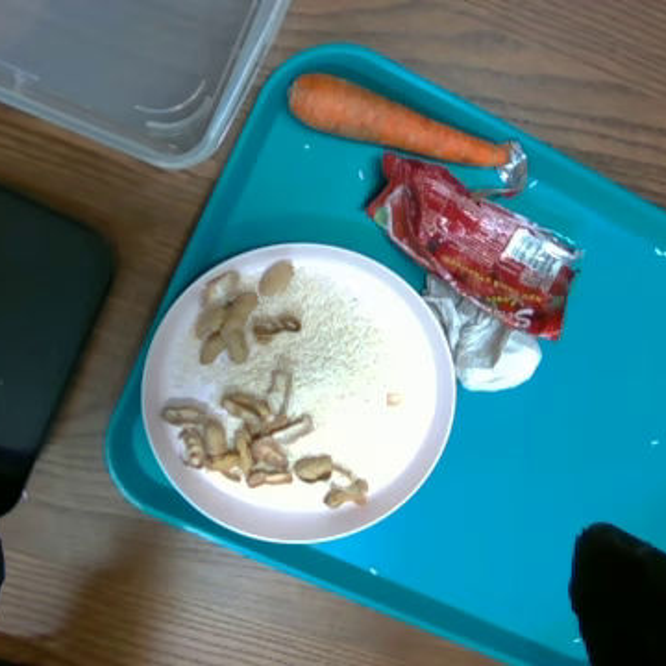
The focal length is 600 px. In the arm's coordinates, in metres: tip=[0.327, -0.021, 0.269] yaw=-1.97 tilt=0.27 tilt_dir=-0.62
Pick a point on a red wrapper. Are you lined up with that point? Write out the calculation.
Red wrapper: at (494, 256)
Going straight down, the gripper lands at: (259, 305)
Gap right in the image ≈ 0.139 m
Gap up in the image ≈ 0.031 m
Image right, in the arm's axes = (cos(yaw), sin(yaw)) = (cos(-1.97), sin(-1.97)) = (-0.389, -0.921)
Image up, in the arm's axes = (-sin(yaw), cos(yaw)) = (0.921, -0.389)
Move = gap right · image right + gap up · image up = 0.139 · (-0.389, -0.921) + 0.031 · (0.921, -0.389) = (-0.026, -0.140) m
Goal = tip + move = (0.327, -0.021) + (-0.026, -0.140) = (0.301, -0.161) m
Distance to move = √((-0.026)² + (-0.140)²) = 0.142 m
Lined up (within 0.02 m)? 0.142 ≥ 0.02, so no
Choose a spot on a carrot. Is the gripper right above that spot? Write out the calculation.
Carrot: at (337, 108)
Going straight down, the gripper lands at: (259, 305)
Gap right in the image ≈ 0.042 m
Gap up in the image ≈ 0.110 m
Image right, in the arm's axes = (cos(yaw), sin(yaw)) = (cos(-1.97), sin(-1.97)) = (-0.389, -0.921)
Image up, in the arm's axes = (-sin(yaw), cos(yaw)) = (0.921, -0.389)
Move = gap right · image right + gap up · image up = 0.042 · (-0.389, -0.921) + 0.110 · (0.921, -0.389) = (0.085, -0.081) m
Goal = tip + move = (0.327, -0.021) + (0.085, -0.081) = (0.412, -0.102) m
Distance to move = √(0.085² + (-0.081)²) = 0.117 m
Lined up (within 0.02 m)? 0.117 ≥ 0.02, so no
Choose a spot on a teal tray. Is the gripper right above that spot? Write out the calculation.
Teal tray: at (659, 428)
Going straight down, the gripper lands at: (259, 305)
Gap right in the image ≈ 0.265 m
Gap up in the image ≈ -0.082 m
Image right, in the arm's axes = (cos(yaw), sin(yaw)) = (cos(-1.97), sin(-1.97)) = (-0.389, -0.921)
Image up, in the arm's axes = (-sin(yaw), cos(yaw)) = (0.921, -0.389)
Move = gap right · image right + gap up · image up = 0.265 · (-0.389, -0.921) + (-0.082) · (0.921, -0.389) = (-0.179, -0.212) m
Goal = tip + move = (0.327, -0.021) + (-0.179, -0.212) = (0.148, -0.233) m
Distance to move = √((-0.179)² + (-0.212)²) = 0.277 m
Lined up (within 0.02 m)? 0.277 ≥ 0.02, so no
